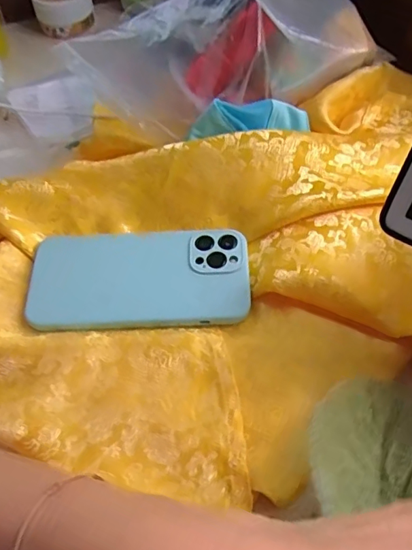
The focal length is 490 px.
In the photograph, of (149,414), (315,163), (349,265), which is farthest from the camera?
(315,163)

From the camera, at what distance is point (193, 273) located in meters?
0.369

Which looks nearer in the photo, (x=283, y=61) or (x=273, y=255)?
(x=273, y=255)

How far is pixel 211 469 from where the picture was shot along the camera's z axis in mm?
280

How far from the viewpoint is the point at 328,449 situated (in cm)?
22.4

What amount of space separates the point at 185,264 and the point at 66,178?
0.127m

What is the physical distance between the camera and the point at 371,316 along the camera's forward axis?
1.079 ft

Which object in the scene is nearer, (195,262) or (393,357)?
(393,357)

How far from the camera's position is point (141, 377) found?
0.322 meters

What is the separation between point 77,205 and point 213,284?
0.437 feet

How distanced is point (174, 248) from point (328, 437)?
0.655 ft

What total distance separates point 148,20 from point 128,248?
19.5cm

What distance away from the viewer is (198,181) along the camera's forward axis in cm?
40.3

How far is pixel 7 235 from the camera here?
0.390m

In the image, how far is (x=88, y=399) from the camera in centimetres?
31.2

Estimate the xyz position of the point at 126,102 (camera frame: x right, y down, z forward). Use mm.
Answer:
(-68, -147, 436)

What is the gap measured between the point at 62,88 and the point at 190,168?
16.9 cm

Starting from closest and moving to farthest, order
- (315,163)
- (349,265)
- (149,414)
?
(149,414) < (349,265) < (315,163)

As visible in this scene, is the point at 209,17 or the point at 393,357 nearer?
the point at 393,357

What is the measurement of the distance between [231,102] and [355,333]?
0.223 metres

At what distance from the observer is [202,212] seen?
0.402 m

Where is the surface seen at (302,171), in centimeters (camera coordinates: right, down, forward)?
(7.8, -8.3, 39.6)

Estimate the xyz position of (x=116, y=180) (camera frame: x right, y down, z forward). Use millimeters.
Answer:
(-73, -76, 409)
